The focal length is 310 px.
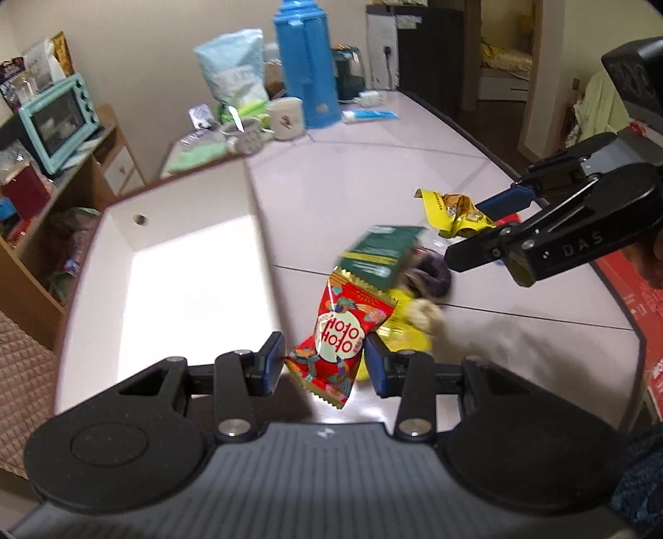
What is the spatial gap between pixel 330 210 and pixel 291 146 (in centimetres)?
25.1

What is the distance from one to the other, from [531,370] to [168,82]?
4.841 feet

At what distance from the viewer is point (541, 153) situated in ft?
5.628

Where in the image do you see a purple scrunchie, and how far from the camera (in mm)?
(435, 275), 335 mm

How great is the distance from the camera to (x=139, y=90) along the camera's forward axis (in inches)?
39.46

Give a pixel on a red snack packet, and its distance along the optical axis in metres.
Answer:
(339, 339), 0.150 metres

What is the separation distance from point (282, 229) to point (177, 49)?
43.35 inches

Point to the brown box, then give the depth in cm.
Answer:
[187, 282], 40.9 cm

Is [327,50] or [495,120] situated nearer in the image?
[327,50]

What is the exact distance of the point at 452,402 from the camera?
267 mm

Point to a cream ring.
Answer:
(427, 316)

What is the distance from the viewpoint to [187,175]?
403 mm

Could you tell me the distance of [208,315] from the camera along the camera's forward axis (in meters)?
0.368

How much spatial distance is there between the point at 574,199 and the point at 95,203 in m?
1.398

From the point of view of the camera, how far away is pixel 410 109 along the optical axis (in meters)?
0.737

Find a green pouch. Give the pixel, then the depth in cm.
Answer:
(381, 253), 37.4 cm

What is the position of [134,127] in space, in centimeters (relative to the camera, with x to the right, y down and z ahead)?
(-87.4, -62.5, 111.7)

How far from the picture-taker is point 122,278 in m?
0.402

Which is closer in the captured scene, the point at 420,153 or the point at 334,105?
the point at 420,153

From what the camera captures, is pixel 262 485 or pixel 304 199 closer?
pixel 262 485

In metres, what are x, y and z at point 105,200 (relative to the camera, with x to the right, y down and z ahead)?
(-0.893, -0.261, 1.003)

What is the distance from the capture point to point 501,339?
0.994 feet
